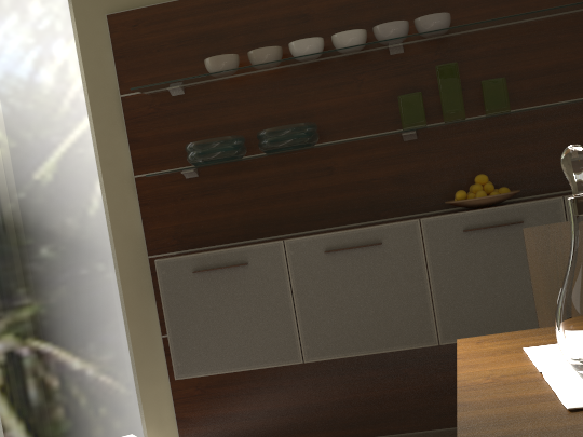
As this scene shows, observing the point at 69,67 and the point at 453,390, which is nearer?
the point at 453,390

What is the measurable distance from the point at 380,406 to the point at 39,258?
6.39ft

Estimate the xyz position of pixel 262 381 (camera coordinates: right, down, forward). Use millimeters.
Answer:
(-142, 807, 4710)

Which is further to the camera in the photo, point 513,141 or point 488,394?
point 513,141

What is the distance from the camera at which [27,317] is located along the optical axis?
508 centimetres

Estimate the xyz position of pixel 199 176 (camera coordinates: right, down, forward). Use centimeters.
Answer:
(-45, -21, 472)

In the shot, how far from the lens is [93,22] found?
4.82 m

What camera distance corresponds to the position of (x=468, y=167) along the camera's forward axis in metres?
4.50

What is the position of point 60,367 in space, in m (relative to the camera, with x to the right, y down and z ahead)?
(-1.23, 0.79, 5.06)

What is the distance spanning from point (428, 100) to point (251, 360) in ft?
4.81

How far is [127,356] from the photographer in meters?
4.99

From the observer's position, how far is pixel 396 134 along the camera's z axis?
4383 millimetres

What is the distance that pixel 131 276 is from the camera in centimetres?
485

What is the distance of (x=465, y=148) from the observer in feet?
14.7

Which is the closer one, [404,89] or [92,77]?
[404,89]

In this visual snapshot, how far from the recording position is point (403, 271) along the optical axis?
13.9ft

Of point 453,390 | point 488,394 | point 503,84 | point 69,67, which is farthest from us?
point 69,67

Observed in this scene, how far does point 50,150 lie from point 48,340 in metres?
1.00

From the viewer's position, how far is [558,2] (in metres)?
4.40

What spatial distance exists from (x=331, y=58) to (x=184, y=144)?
834 mm

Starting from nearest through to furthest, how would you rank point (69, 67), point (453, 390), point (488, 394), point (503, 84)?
point (488, 394)
point (503, 84)
point (453, 390)
point (69, 67)

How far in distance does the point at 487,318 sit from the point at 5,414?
265 centimetres

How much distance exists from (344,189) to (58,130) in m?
1.55
